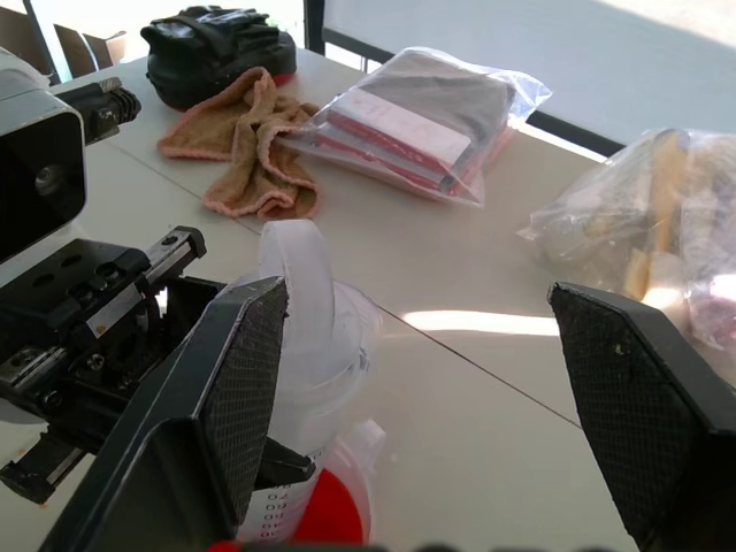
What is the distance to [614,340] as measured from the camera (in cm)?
7.6

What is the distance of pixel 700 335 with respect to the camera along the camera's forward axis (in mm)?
373

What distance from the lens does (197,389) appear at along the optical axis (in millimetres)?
61

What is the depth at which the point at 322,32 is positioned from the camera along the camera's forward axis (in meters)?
1.09

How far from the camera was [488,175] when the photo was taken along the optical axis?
55.6cm

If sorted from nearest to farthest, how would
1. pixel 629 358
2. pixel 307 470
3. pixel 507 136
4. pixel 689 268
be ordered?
pixel 629 358
pixel 307 470
pixel 689 268
pixel 507 136

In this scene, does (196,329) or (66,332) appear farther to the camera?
(66,332)

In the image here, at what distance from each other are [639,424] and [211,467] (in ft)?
0.21

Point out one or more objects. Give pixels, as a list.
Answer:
- plunger ring [301,276]

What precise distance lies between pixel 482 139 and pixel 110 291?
1.578 ft

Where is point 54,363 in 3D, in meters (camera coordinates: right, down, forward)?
(-0.086, 0.025, 0.124)

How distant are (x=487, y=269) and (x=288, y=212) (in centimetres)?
21.5

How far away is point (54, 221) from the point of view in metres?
0.12

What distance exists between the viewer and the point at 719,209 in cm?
40.0

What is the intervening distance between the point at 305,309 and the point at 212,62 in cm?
58.2

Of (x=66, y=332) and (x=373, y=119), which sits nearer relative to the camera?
(x=66, y=332)

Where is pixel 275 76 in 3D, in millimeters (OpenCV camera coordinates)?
(-131, -296, 674)

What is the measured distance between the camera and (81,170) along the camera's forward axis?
12.5cm
